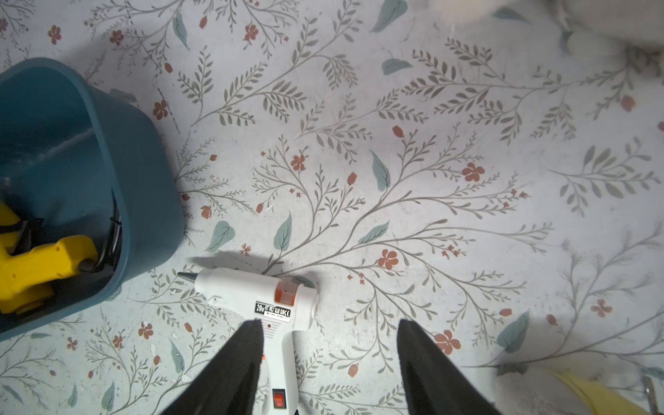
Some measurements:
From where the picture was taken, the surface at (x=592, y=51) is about 16.3 cm away.
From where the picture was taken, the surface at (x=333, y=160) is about 19.6 cm away.
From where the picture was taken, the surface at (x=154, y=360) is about 23.0 cm away.
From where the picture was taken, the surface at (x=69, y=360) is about 24.7 cm away.
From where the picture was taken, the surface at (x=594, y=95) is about 16.5 cm away.
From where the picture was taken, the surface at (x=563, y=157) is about 16.9 cm away.
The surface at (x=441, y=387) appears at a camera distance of 6.2 cm.
